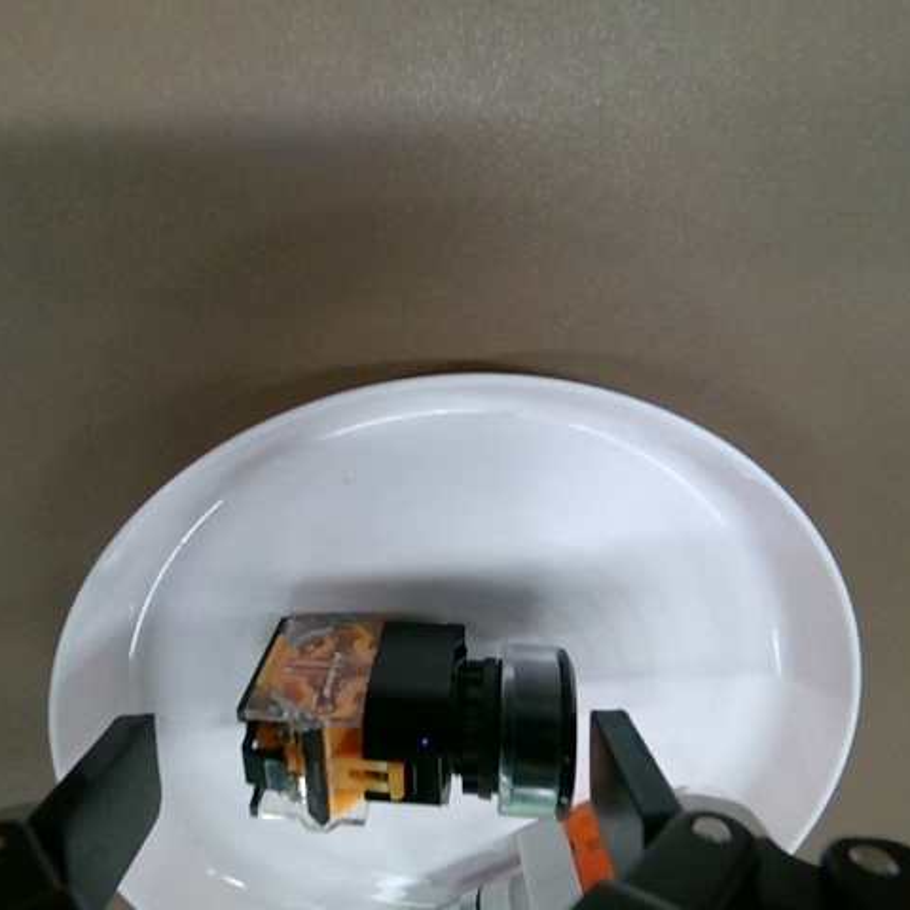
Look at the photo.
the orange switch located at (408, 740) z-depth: 0.145 metres
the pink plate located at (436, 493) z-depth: 0.160 metres
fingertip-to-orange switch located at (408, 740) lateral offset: right by 0.008 metres
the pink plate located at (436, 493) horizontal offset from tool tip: right by 0.014 metres
